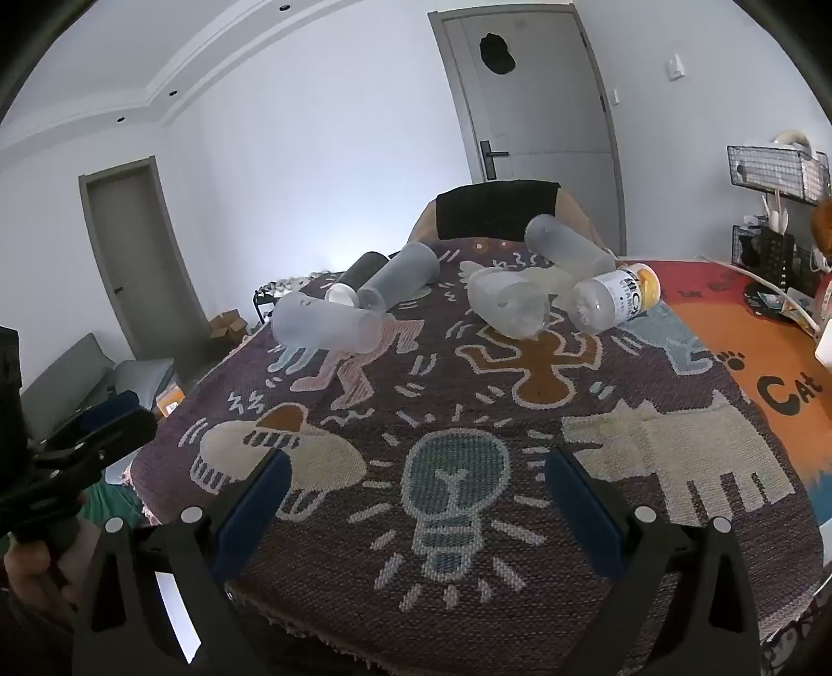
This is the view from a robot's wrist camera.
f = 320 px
So that the arms' paths don't cross, which object should the right-hand arm in the image handle, the labelled bottle @ <602, 301> or the frosted cup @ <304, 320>?
Answer:
the labelled bottle
If the wrist camera were rolled a full turn about its viewing axis before the shot, which side of the labelled bottle @ <602, 301> would the frosted cup appear on, right or left?
Answer:
left
